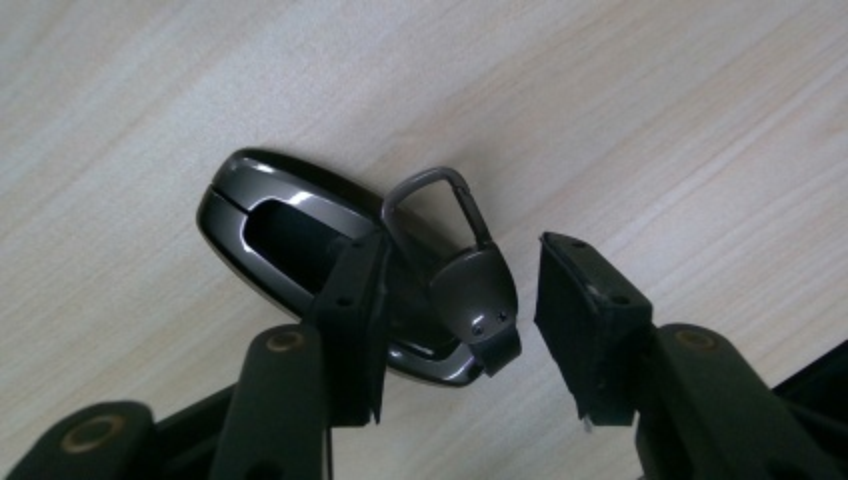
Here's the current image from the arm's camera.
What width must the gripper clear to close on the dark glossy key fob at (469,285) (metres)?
Around 0.016 metres, I'd say.

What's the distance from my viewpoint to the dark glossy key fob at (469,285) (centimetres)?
That's 8.7 centimetres.

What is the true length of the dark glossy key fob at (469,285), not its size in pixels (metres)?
0.045 metres or so.

